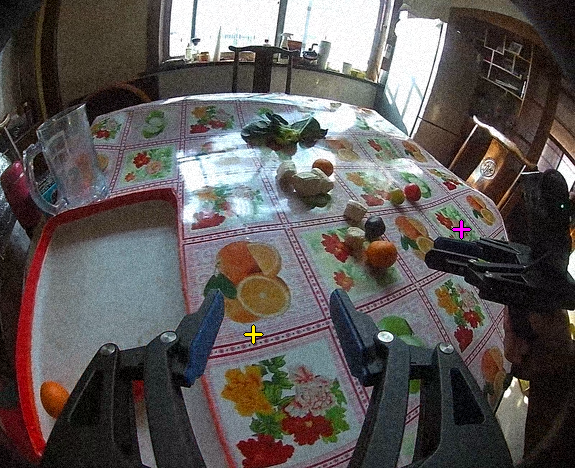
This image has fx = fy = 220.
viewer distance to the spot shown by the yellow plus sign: 6.8 inches
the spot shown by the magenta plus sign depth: 11.9 inches
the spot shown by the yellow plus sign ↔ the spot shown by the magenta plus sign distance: 15.6 inches
